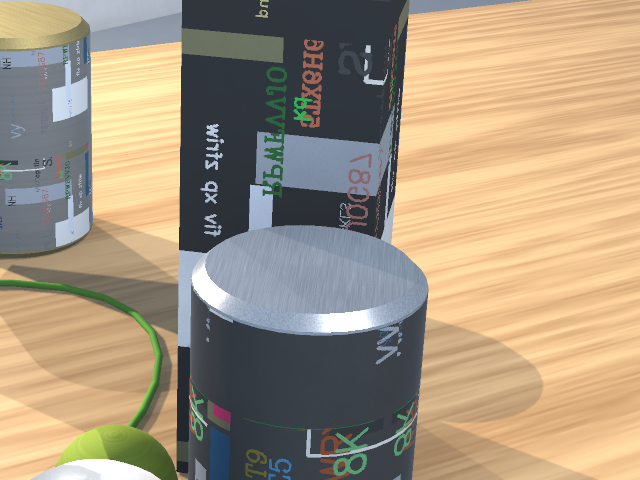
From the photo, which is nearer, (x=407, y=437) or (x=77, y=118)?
(x=407, y=437)

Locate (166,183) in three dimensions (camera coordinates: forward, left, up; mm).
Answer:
(819, 85, 31)

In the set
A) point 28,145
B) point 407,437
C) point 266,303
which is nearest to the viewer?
point 266,303

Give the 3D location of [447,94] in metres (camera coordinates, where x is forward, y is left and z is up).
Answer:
(0.992, -0.085, 0.097)

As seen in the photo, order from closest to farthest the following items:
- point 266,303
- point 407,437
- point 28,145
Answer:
point 266,303
point 407,437
point 28,145

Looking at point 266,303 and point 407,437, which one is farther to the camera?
point 407,437

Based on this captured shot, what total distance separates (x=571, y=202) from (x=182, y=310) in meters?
0.356

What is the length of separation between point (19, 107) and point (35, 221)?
58 millimetres

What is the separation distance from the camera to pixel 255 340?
0.435 m

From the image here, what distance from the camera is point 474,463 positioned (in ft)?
1.865

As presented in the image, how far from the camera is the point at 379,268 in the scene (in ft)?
1.522

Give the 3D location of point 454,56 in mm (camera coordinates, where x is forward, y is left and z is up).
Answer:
(1075, -98, 133)

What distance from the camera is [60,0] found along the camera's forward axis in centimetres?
395.7

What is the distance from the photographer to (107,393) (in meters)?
0.604

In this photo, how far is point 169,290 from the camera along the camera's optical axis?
695 mm

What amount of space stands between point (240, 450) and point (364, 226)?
93 millimetres

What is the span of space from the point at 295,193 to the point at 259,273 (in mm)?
52

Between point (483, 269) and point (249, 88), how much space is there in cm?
27.5

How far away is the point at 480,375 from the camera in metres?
0.633

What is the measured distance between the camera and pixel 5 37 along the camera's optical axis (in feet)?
2.219

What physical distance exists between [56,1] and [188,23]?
3.571 metres

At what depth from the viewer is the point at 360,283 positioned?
45.3cm
